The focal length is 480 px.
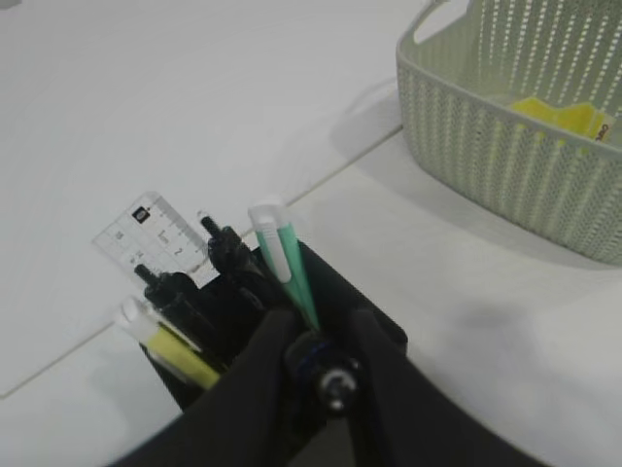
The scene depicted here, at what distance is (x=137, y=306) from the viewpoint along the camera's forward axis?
0.549 feet

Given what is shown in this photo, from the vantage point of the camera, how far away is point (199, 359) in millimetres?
180

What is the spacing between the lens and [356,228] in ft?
1.107

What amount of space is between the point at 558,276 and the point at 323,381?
0.255 metres

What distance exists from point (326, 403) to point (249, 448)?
0.025 meters

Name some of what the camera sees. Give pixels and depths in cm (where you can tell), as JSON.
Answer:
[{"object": "green pen", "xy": [285, 261], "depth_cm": 19.6}, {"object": "clear ruler", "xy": [155, 233]}, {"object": "yellow-handled knife", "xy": [165, 341], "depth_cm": 17.3}]

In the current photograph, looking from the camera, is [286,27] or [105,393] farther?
[286,27]

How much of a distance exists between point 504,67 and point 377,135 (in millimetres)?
121

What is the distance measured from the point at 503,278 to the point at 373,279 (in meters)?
0.080

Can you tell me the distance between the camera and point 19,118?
18.57 inches

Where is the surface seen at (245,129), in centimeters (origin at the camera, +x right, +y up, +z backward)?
(-5.9, 7.8, -42.5)

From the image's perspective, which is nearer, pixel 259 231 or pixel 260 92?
pixel 259 231

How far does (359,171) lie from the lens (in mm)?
375

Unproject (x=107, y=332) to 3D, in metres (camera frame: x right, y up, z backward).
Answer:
(-0.127, -0.071, -0.300)

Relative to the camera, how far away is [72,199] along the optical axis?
1.263 feet

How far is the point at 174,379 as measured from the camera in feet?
0.606

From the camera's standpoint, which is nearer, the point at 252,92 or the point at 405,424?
the point at 405,424

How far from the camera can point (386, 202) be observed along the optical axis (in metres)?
0.351
